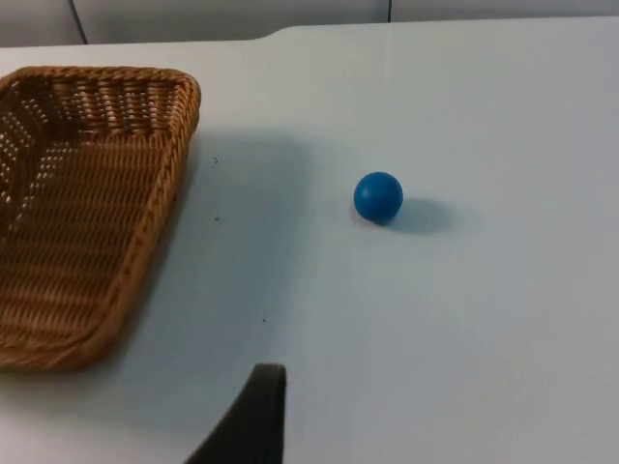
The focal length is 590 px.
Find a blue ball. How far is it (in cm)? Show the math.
Position in the image: (379, 195)
Edges: (367, 219), (389, 174)
Apparent span = sqrt((389 - 367)^2 + (219 - 174)^2) = 50 px
Physical span: about 4.1 cm
Depth = focal length * physical span / apparent span = 590 * 4.1 / 50 = 48.4 cm
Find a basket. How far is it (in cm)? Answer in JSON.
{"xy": [95, 137], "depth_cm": 57.9}
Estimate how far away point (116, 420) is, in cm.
40.2
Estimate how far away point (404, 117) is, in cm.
59.2
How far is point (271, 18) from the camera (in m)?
0.78
